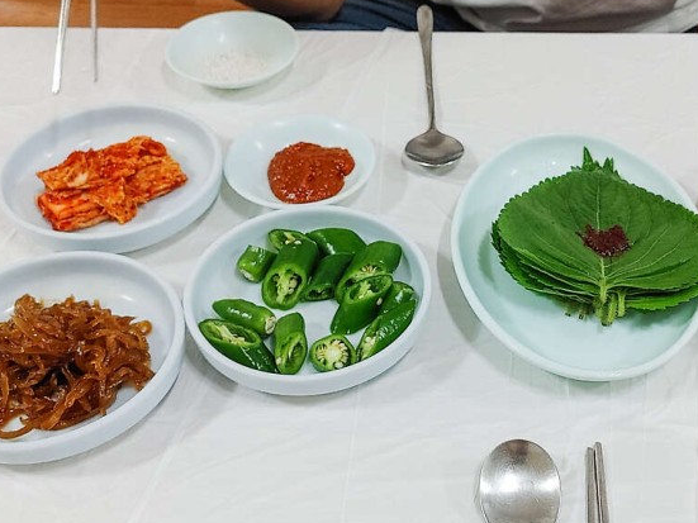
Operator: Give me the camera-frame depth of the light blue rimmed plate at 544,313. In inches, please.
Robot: approximately 24.6 inches
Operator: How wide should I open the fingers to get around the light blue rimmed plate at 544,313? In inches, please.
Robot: approximately 6.0 inches
